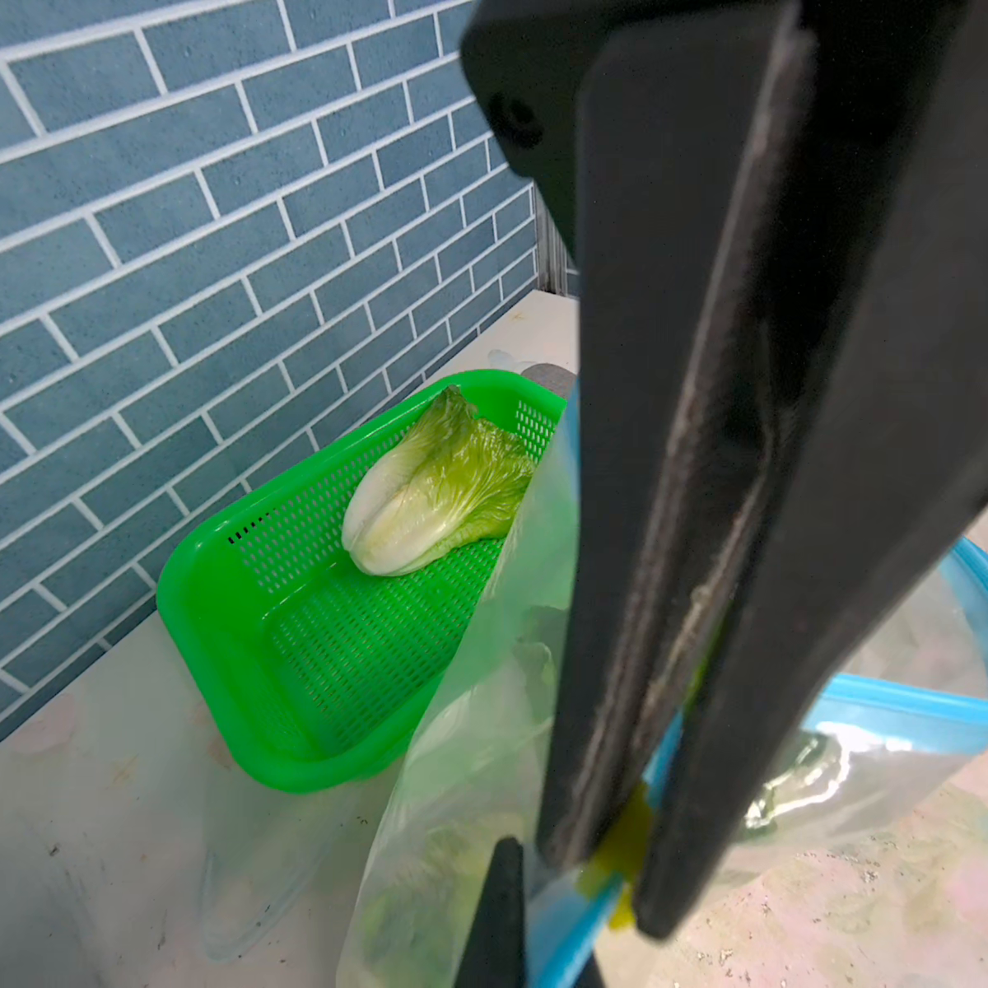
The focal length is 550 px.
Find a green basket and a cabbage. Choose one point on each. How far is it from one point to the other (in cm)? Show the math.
Green basket: at (315, 650), depth ≈ 48.8 cm
Cabbage: at (436, 499), depth ≈ 48.3 cm
Offset in the image plane ≈ 16.3 cm
Depth offset = 48.8 − 48.3 = 0.5 cm
Total distance = √(offset in the image plane² + depth offset²) = √(16.3² + 0.5²) = 16.3 cm
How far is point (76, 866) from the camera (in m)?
0.398
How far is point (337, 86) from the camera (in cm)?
50.8
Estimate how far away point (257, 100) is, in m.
0.458
